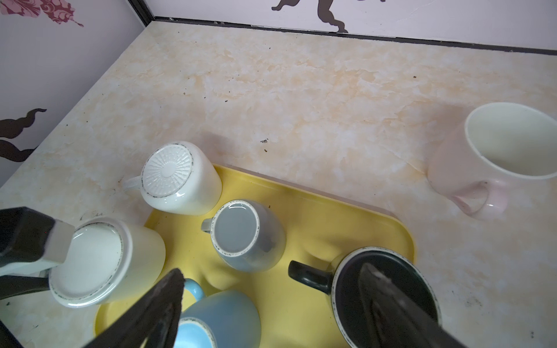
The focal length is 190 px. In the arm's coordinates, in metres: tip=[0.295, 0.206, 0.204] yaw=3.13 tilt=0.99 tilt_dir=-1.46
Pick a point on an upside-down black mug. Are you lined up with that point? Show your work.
Upside-down black mug: at (347, 283)
Going straight down, the gripper lands at: (297, 283)
Offset right in the picture ~ 0.049 m
Offset up in the picture ~ 0.000 m
Picture right, in the arm's axes = (cos(yaw), sin(yaw)) = (cos(3.13), sin(3.13)) = (-1.000, 0.012)
Picture up, in the arm's axes = (-sin(yaw), cos(yaw)) = (-0.012, -1.000)
Move = offset right * picture right + offset up * picture up = 0.049 * (-1.000, 0.012) + 0.000 * (-0.012, -1.000) = (-0.049, 0.001) m
New position = tip + move = (0.295, 0.206) + (-0.049, 0.001) = (0.246, 0.207) m
Length of the move = sqrt((-0.049)**2 + 0.001**2) = 0.049 m
Lined up (within 0.02 m)? 0.049 >= 0.02, so no
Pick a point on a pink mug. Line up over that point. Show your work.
Pink mug: at (470, 169)
Going straight down, the gripper lands at: (297, 283)
Offset right in the picture ~ 0.190 m
Offset up in the picture ~ 0.097 m
Picture right, in the arm's axes = (cos(yaw), sin(yaw)) = (cos(3.13), sin(3.13)) = (-1.000, 0.012)
Picture up, in the arm's axes = (-sin(yaw), cos(yaw)) = (-0.012, -1.000)
Move = offset right * picture right + offset up * picture up = 0.190 * (-1.000, 0.012) + 0.097 * (-0.012, -1.000) = (-0.191, -0.095) m
New position = tip + move = (0.295, 0.206) + (-0.191, -0.095) = (0.104, 0.111) m
Length of the move = sqrt((-0.191)**2 + (-0.095)**2) = 0.213 m
Lined up before the move (within 0.02 m)? 0.213 >= 0.02, so no
